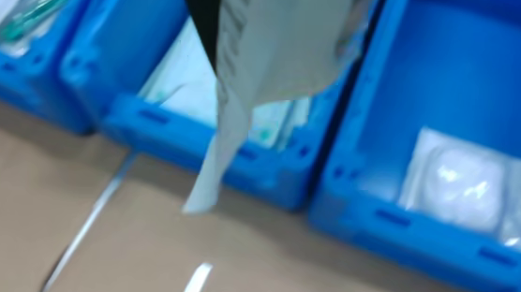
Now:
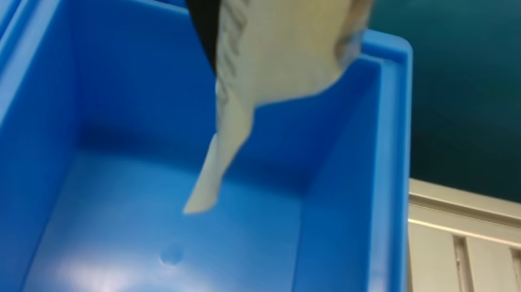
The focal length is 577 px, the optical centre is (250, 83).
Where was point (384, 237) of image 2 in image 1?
out of view
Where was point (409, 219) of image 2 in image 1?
out of view
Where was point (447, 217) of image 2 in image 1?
out of view
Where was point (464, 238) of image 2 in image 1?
out of view
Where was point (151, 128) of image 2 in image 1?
out of view
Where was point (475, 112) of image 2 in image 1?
out of view
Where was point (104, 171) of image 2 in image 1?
[416, 14]
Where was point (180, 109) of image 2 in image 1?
out of view
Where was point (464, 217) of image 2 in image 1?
out of view
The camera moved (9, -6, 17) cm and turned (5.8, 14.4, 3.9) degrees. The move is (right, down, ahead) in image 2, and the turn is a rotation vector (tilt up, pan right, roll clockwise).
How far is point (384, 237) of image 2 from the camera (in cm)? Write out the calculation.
In image 1: out of view, so can't triangulate
Depth ≈ 19.7 cm
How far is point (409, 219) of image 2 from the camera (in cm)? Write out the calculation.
In image 1: out of view, so can't triangulate
Depth ≈ 37.4 cm
